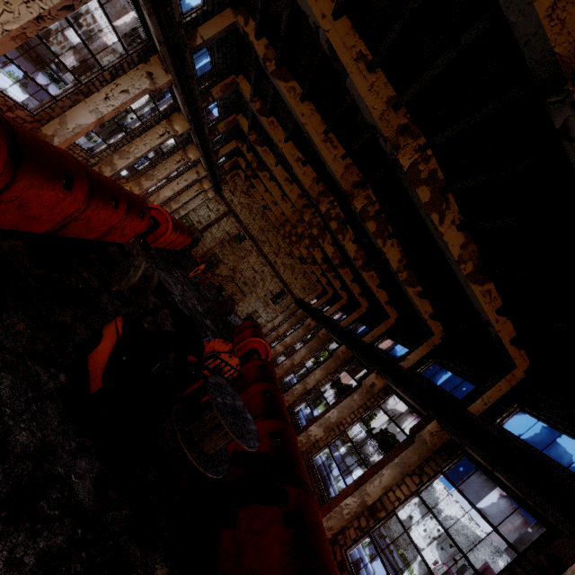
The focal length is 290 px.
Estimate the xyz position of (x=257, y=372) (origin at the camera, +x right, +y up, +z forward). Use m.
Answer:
(-1.50, -4.22, 14.30)

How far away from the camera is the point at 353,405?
575 inches

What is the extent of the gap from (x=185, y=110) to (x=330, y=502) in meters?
18.3

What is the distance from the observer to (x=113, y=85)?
1141cm

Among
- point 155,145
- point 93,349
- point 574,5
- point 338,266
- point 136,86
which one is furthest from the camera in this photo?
point 338,266

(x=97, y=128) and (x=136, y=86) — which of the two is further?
(x=97, y=128)

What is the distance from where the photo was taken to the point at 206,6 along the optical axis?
36.4 feet

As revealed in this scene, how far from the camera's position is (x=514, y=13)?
457cm

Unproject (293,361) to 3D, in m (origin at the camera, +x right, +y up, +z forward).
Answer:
(0.47, -6.00, 23.28)

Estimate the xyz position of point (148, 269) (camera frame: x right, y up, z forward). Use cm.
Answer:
(-557, 74, 1154)

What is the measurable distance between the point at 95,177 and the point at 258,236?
2632 centimetres

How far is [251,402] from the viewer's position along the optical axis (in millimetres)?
11586

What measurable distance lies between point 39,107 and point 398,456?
18039mm

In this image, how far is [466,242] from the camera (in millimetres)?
9680

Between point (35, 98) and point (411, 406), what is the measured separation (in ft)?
97.1

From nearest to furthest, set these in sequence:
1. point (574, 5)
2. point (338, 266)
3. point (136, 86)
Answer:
point (574, 5)
point (136, 86)
point (338, 266)

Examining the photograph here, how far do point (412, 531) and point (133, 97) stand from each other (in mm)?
42632

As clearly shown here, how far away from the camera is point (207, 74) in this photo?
1700cm

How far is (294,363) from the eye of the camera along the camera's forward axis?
76.5ft

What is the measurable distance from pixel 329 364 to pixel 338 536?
982 centimetres

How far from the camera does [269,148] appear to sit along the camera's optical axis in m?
21.2

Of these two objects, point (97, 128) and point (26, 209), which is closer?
point (26, 209)

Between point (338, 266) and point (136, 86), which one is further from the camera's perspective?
point (338, 266)
